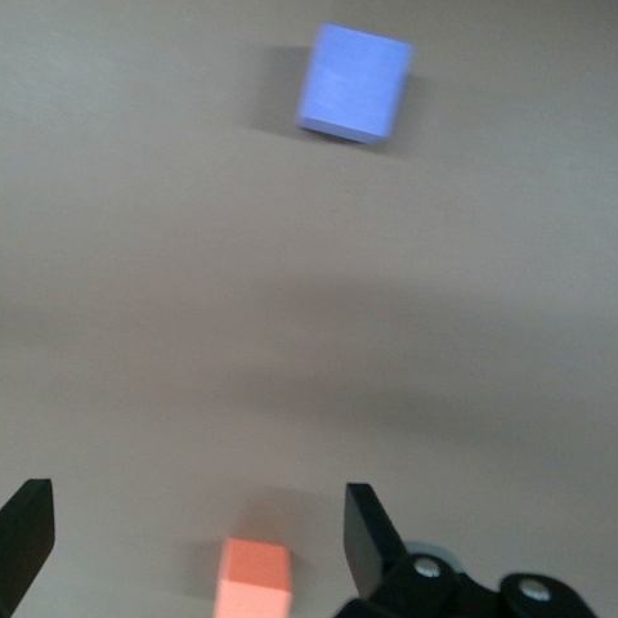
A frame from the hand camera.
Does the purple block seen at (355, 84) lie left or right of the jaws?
Right.
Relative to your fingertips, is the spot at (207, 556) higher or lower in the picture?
Lower.
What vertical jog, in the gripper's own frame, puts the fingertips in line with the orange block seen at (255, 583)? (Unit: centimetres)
Down: 21.8 cm.
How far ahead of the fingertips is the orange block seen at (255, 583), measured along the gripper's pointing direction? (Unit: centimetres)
Approximately 26.0 cm.
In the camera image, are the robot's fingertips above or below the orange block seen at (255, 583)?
Above.
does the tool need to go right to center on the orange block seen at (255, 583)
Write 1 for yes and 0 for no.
1
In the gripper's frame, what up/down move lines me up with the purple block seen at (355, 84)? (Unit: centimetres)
Up: 19.2 cm.
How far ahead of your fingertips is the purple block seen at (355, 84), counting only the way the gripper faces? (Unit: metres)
Approximately 0.195 m.
